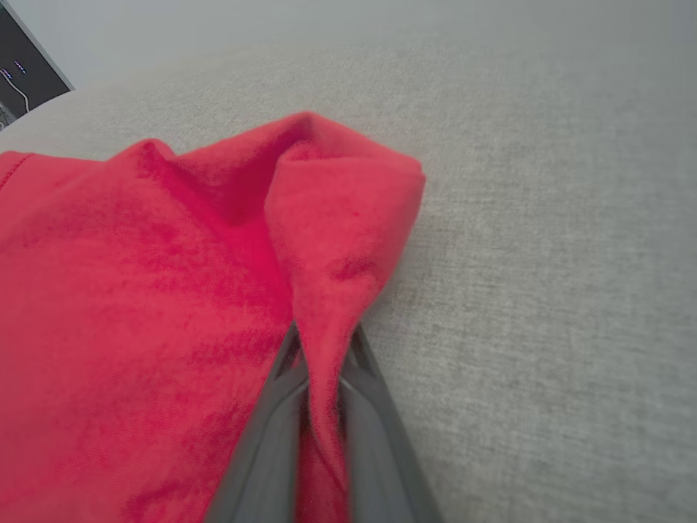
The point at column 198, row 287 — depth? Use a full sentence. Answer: The z-distance from the camera to the point at column 198, row 287 is 10.3 centimetres.
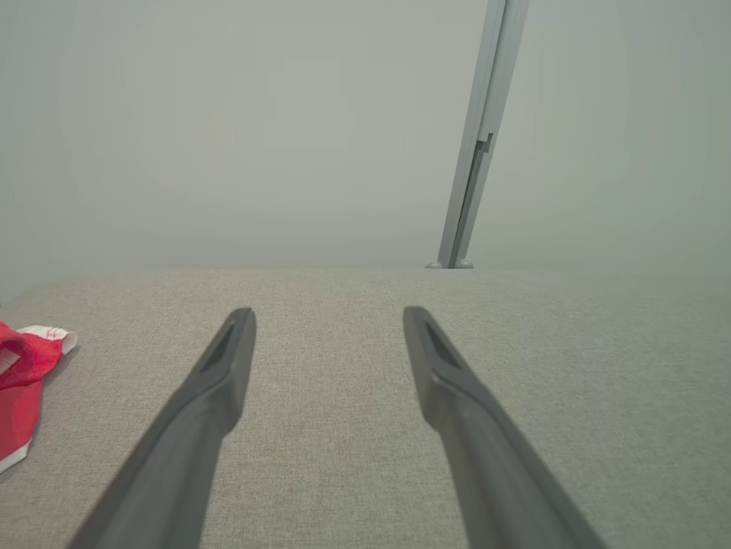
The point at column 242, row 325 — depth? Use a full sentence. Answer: The z-distance from the camera to the point at column 242, row 325 is 9.0 centimetres.
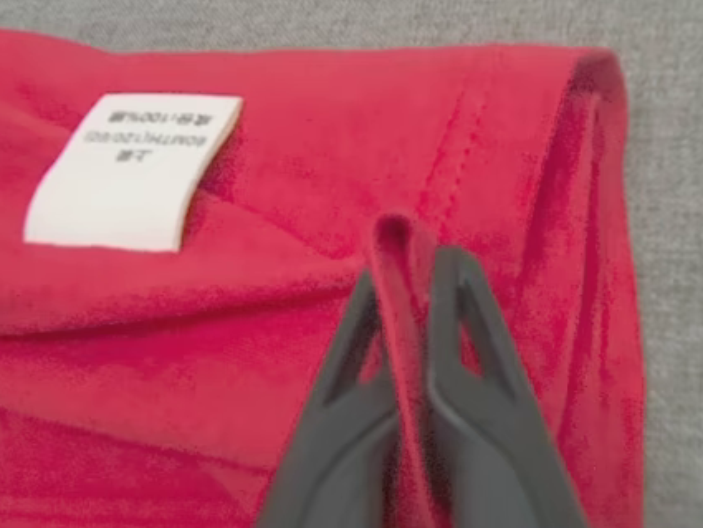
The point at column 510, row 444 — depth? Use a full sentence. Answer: The z-distance from the camera to the point at column 510, row 444 is 7.4 centimetres.
